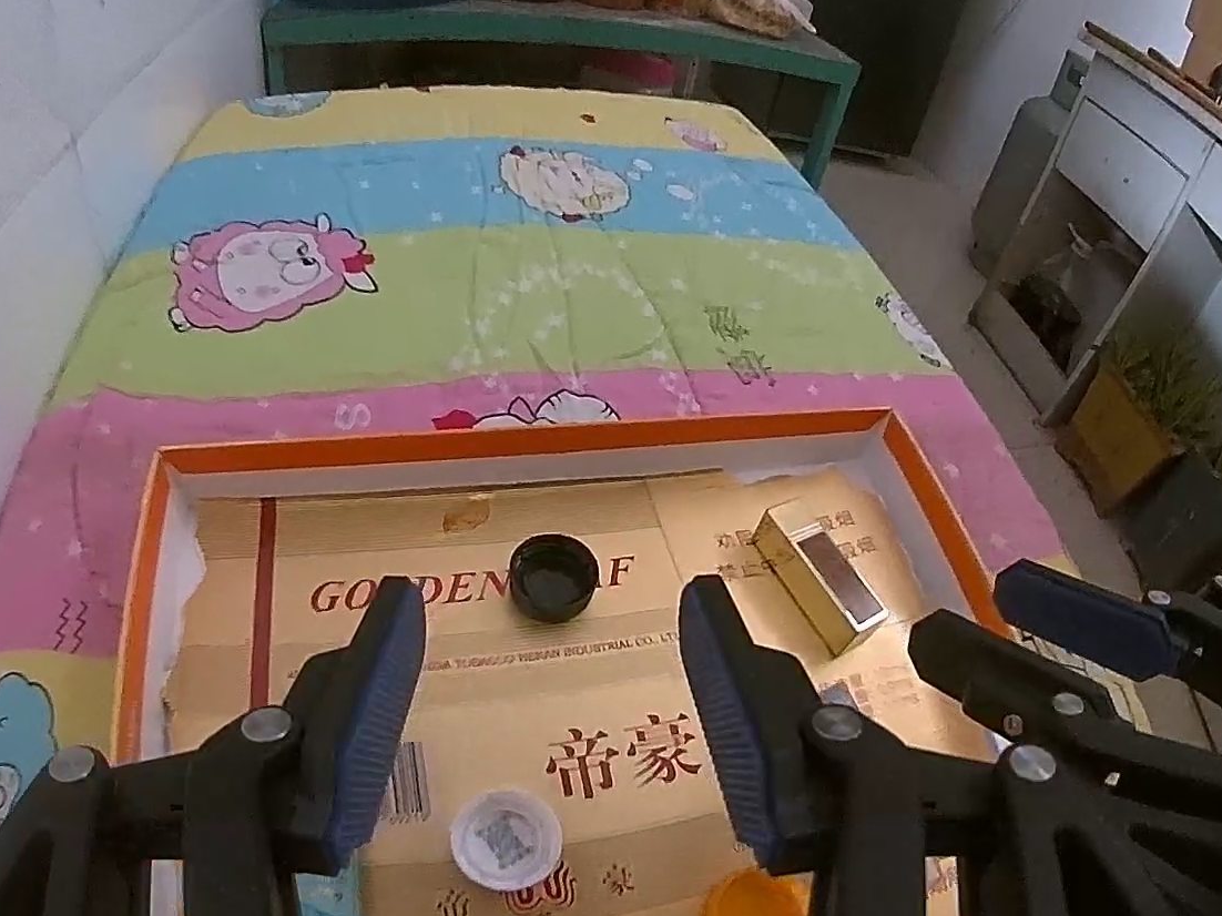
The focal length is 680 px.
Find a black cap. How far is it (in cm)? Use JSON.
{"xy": [553, 578], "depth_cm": 23.0}
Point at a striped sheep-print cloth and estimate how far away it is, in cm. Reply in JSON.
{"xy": [477, 262], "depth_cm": 36.5}
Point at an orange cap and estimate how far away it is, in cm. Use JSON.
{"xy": [747, 915], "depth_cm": 15.5}
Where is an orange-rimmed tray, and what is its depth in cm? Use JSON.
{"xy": [933, 502], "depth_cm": 25.0}
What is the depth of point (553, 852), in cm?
16.2
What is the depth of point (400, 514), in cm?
24.7
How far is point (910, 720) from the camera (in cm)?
20.6
